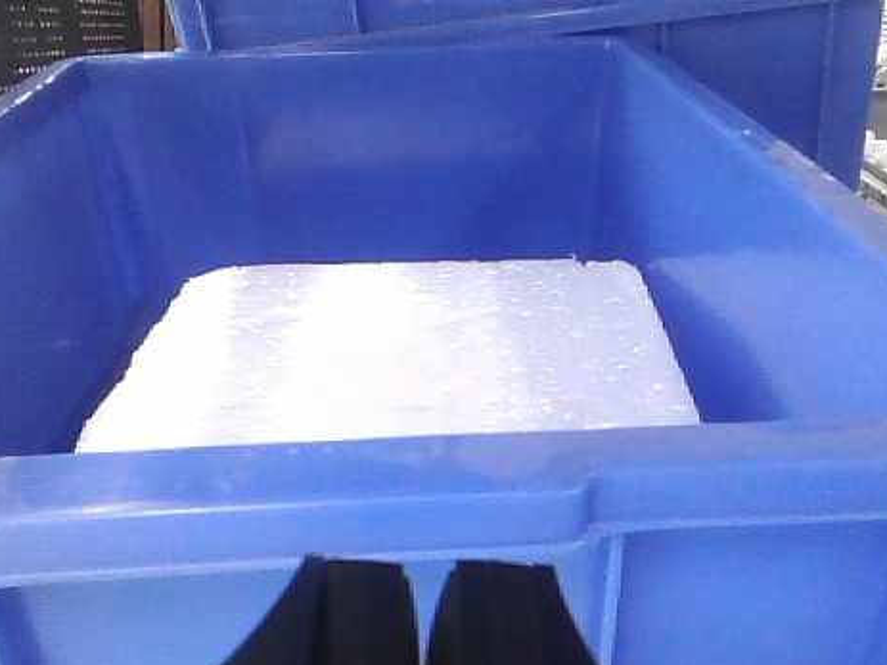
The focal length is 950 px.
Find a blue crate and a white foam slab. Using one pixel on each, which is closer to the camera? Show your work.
Blue crate: at (288, 506), depth: about 17.2 cm
White foam slab: at (403, 353), depth: about 42.5 cm
Depths: 17.2 < 42.5
Answer: blue crate
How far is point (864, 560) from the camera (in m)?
0.211
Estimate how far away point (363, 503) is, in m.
0.172
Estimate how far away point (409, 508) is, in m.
0.173
